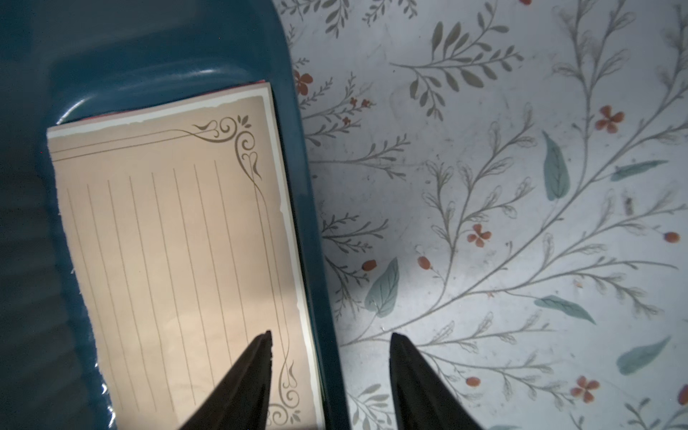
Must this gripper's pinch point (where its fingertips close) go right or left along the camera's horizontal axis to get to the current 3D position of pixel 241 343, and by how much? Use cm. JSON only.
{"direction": "left", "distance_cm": 5.3}

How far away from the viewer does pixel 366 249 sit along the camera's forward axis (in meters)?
0.138

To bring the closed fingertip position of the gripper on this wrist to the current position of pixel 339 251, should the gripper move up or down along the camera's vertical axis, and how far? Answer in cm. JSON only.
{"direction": "up", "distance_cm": 2.9}

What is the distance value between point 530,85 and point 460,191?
0.207ft

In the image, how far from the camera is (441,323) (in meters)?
0.139

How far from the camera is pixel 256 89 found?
0.421 ft

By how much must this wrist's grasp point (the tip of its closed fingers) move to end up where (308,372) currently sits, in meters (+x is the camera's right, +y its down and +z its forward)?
(-0.015, 0.038, 0.046)

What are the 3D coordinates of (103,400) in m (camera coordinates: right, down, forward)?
(-0.133, 0.102, 0.139)

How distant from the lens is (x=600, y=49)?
0.415 ft

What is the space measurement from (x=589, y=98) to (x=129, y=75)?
24.6 cm

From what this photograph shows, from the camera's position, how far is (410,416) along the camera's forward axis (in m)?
0.077

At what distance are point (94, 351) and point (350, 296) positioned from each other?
0.149 metres

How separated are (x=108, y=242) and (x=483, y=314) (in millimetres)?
214

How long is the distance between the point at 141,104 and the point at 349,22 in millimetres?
120

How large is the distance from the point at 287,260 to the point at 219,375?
0.071 meters

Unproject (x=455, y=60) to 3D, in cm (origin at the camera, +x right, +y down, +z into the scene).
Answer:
(6.6, -7.6, 12.9)

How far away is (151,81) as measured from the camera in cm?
12.9

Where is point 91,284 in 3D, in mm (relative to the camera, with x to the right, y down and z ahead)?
(-137, 39, 136)

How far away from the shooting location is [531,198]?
0.435 feet

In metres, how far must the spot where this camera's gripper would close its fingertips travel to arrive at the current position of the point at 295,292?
0.050

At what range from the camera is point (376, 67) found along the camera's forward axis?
0.131m

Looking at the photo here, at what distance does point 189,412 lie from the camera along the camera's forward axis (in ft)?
0.445
